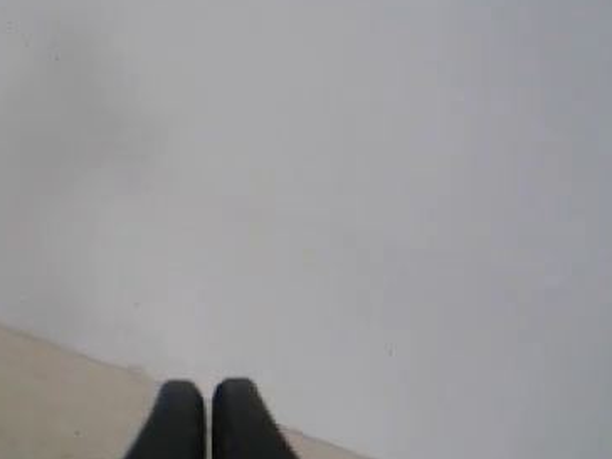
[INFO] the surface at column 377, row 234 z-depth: 25.8 in
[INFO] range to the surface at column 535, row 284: 25.2 in
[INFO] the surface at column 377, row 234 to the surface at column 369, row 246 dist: 0.5 in
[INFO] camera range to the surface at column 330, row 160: 25.4 in
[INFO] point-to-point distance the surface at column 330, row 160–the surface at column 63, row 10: 9.8 in
